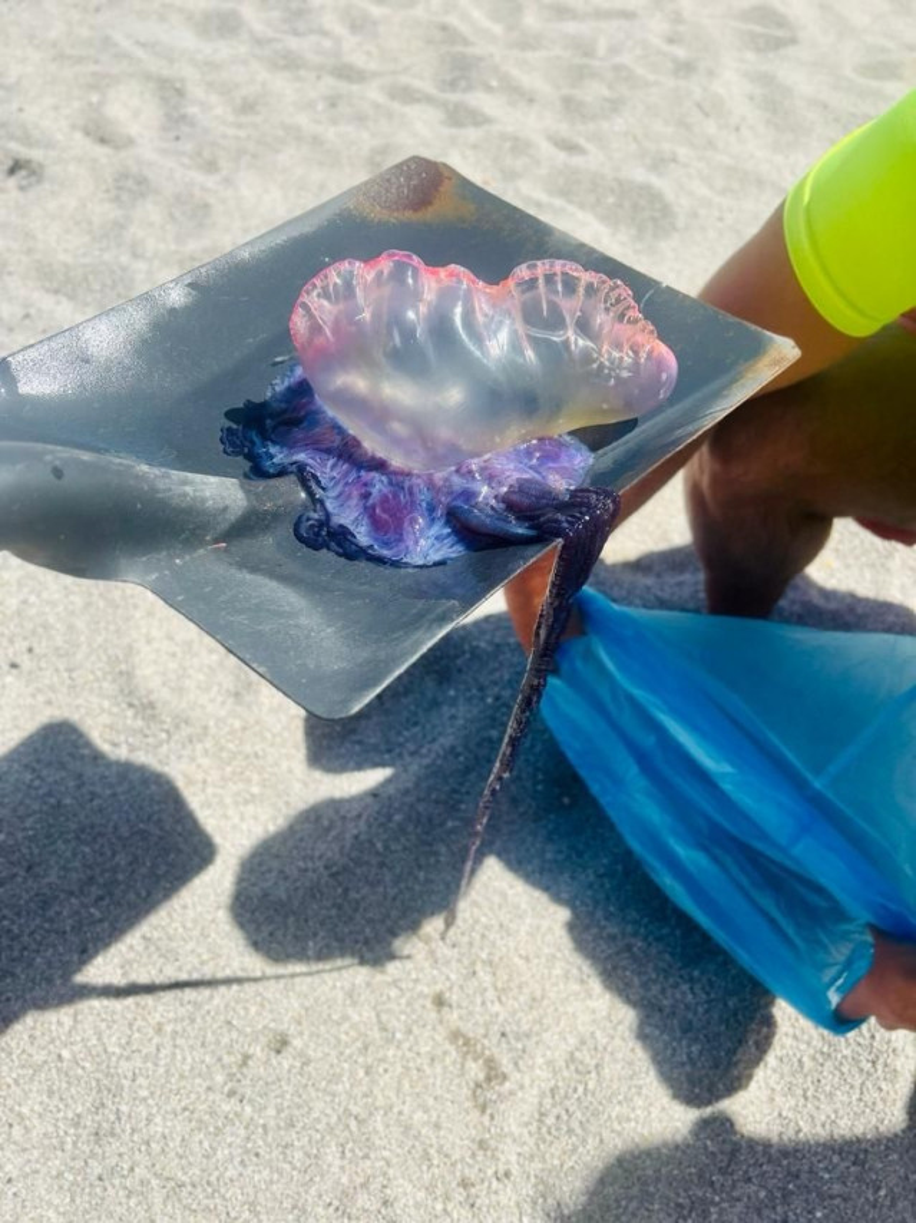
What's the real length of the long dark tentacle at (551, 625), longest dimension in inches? 7.0
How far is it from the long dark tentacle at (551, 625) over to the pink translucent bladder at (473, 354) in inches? 5.0
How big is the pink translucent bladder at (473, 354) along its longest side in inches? 6.2
